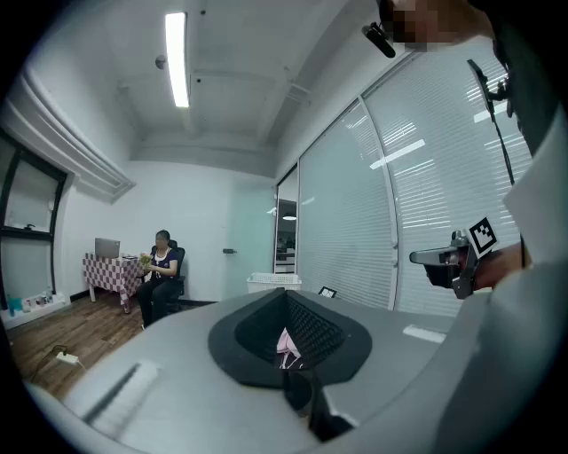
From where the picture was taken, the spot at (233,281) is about 7 ft away.
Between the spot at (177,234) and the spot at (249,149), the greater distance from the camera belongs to the spot at (249,149).
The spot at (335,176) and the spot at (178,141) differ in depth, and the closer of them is the spot at (335,176).
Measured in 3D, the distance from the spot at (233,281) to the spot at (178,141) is 10 ft.
